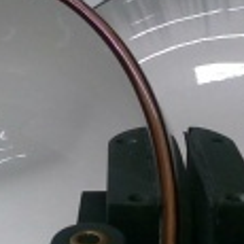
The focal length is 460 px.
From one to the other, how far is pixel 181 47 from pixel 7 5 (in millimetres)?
102

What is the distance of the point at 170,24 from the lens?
0.729 ft

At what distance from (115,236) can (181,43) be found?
16.1 cm

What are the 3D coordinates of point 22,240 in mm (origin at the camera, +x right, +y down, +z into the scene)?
(-36, 43, 167)

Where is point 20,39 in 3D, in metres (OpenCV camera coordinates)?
(-0.033, -0.027, 0.151)

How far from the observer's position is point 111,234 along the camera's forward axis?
2.84 inches

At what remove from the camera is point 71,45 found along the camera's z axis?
0.446 ft

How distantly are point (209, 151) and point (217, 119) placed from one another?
105 millimetres

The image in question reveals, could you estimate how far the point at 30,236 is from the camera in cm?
16.6

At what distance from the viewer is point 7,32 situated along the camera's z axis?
152 mm

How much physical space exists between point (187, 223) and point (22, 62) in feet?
0.321

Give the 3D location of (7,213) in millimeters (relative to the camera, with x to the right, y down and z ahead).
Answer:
(-43, 34, 172)

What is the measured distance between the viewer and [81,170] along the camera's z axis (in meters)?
0.164

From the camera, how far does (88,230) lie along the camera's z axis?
73 millimetres

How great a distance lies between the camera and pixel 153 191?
8.0cm

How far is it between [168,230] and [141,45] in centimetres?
15.5

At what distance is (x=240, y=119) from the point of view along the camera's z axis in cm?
19.2
